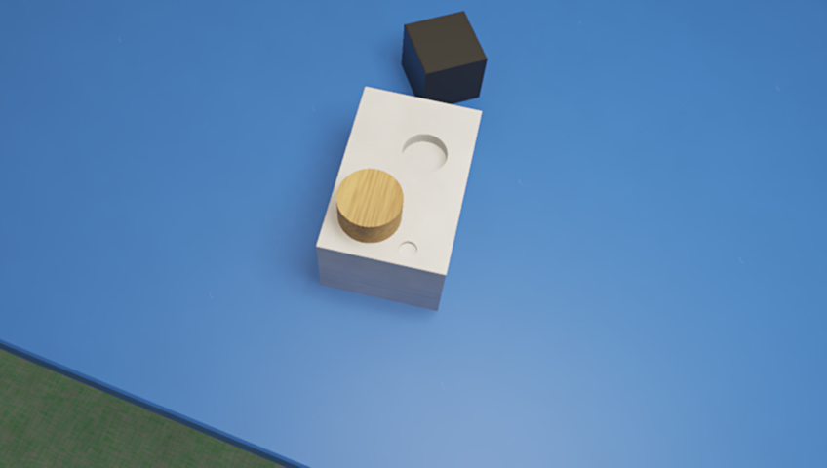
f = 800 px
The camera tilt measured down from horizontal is 63 degrees.
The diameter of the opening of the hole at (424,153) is 32 millimetres.
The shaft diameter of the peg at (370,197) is 43 millimetres.
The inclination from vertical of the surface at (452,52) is 90 degrees.
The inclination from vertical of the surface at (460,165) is 90 degrees.
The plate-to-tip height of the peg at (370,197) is 23 millimetres.
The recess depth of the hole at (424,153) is 10 millimetres.
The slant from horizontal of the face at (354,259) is 89 degrees.
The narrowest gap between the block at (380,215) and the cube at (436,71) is 34 millimetres.
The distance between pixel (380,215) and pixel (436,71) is 157 millimetres.
